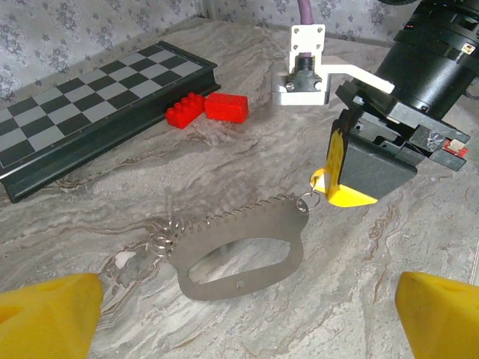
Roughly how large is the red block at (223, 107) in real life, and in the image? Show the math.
True size ≈ 6.7 cm
Edges: (204, 105), (249, 110)
Apparent size = √((249 − 204)² + (110 − 105)²) = 45 px
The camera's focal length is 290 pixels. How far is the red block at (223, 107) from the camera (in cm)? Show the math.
Depth = focal length × true size ÷ apparent size = 290 × 6.7 ÷ 45 = 43.2 cm
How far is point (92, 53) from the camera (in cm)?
64.0
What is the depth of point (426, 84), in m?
0.183
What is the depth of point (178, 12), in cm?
78.8
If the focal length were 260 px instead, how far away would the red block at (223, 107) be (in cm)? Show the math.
Depth = focal length × true size ÷ apparent size = 260 × 6.7 ÷ 45 = 38.7 cm
